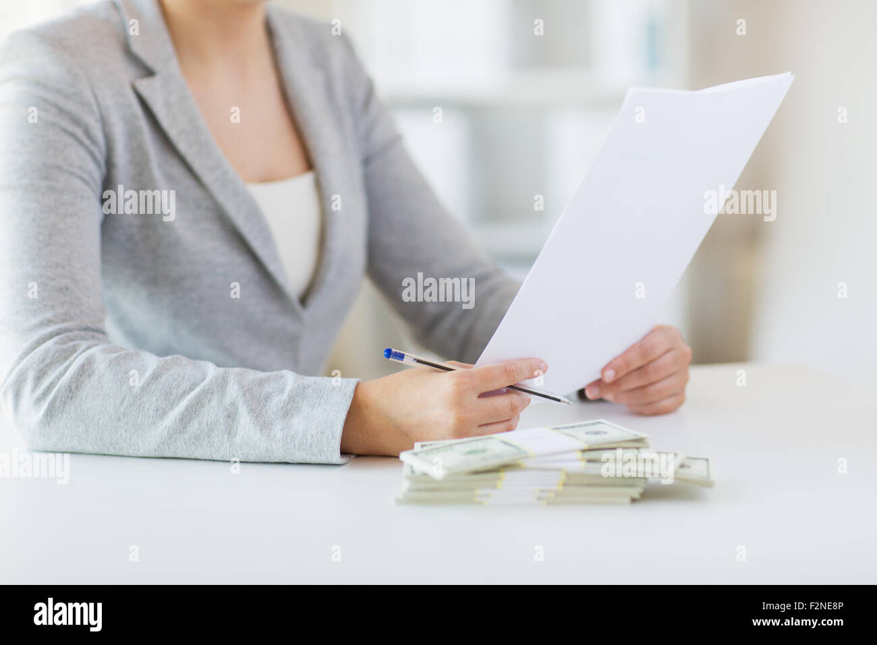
Operator: How far away does the pen sit from the point where this was shot? In mm, please.
Robot: Roughly 942 mm.
Operator: How much does the pen measure along its longest side? In mm, please.
Robot: 148 mm, roughly.
Operator: Determine the length of the white paper. In mm, please.
Robot: close to 273 mm
